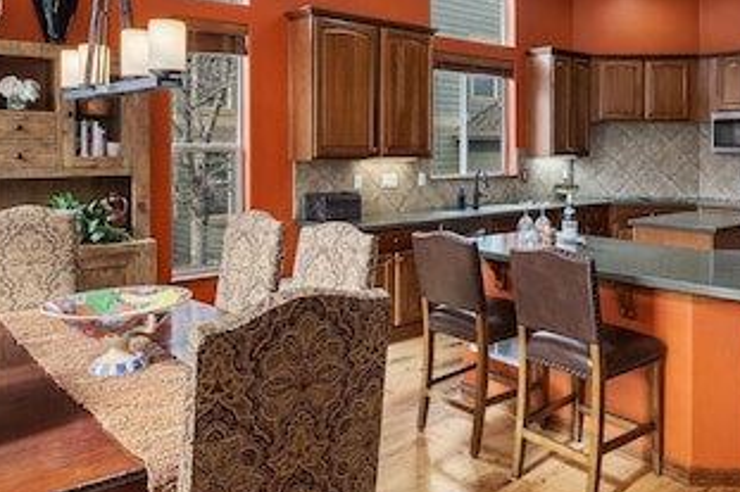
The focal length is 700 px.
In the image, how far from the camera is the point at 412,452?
3.41 metres

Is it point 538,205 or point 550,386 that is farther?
point 538,205

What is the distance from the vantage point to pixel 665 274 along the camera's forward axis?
2908 mm

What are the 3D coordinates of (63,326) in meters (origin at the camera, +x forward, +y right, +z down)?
(2.70, -1.11, 0.28)

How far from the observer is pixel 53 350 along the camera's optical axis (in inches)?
95.6

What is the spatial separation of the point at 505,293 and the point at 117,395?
2239mm

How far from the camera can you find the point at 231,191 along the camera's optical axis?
4789mm

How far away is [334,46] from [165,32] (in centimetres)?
273

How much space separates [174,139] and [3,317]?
1917 millimetres

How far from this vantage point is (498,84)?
21.3 feet

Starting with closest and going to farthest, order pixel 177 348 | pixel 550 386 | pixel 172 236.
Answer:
pixel 177 348 → pixel 550 386 → pixel 172 236

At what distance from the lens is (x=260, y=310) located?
1.34m

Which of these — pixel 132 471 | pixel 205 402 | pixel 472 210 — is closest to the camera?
pixel 205 402

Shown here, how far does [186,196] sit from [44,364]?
2.44 meters

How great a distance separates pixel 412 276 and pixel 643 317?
2242mm

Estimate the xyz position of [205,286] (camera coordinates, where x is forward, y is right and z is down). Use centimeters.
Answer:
(471, -105, 24)

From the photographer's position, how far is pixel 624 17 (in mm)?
6918

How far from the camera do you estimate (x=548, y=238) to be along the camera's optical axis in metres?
3.68

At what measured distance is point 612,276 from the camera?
2.95 metres

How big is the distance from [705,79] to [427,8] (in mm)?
3025

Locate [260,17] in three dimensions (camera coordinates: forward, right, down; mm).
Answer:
(4717, -744, -1587)

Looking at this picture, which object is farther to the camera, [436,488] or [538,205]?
[538,205]

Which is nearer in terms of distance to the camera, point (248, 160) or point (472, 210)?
point (248, 160)
